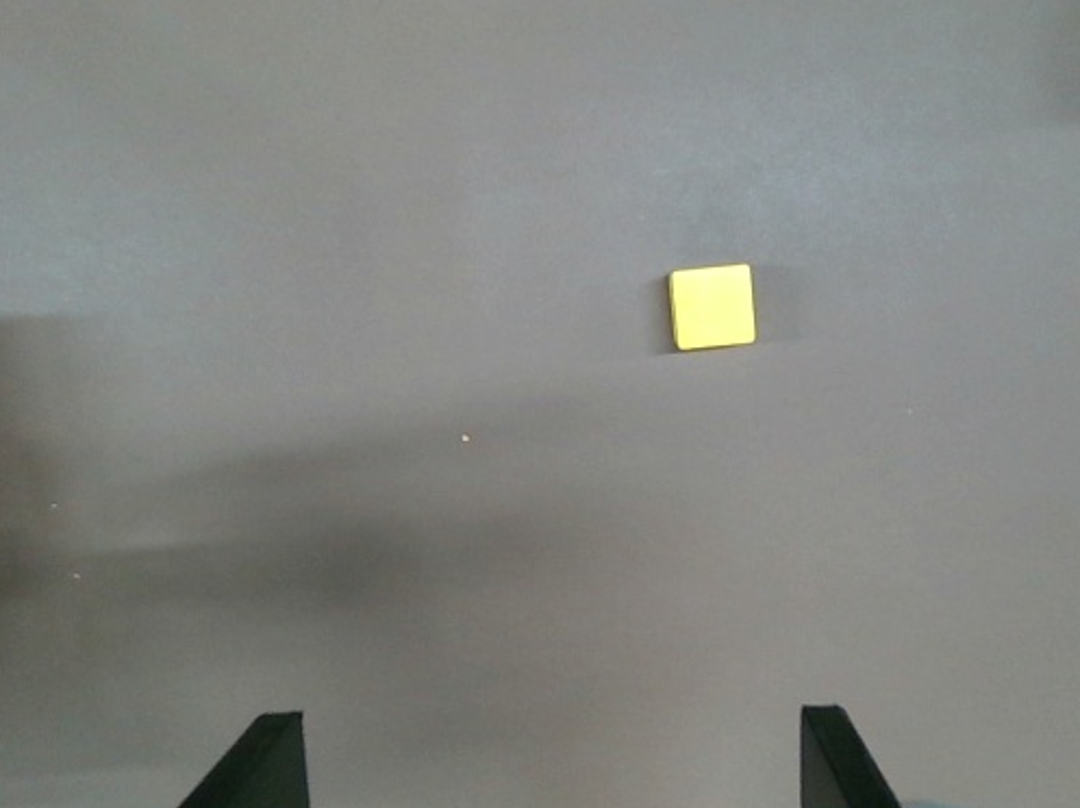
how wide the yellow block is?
That'd be about 2.0 in.
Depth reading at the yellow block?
The depth is 20.8 in.
